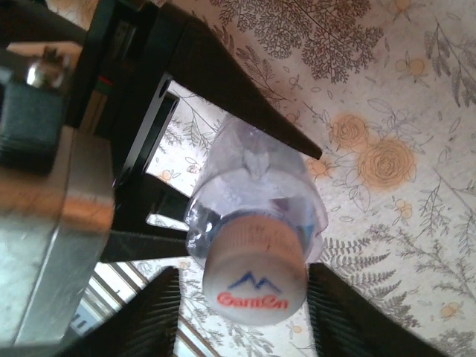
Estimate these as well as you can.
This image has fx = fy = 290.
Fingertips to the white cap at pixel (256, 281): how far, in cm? 1.2
